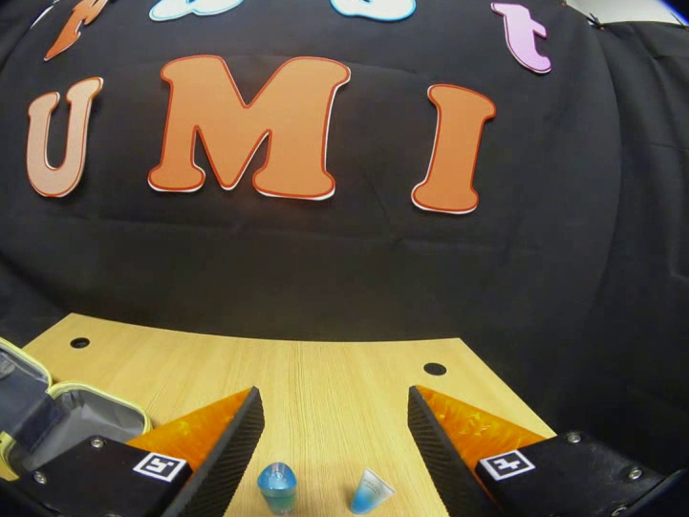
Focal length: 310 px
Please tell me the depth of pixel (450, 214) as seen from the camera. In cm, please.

~57.6 cm

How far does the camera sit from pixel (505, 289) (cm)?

~67.3 cm

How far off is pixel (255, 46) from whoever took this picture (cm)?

~41.1 cm

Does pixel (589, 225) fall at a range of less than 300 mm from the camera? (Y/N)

N

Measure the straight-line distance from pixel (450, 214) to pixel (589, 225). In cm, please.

~46.0 cm

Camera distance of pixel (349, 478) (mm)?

~327 mm

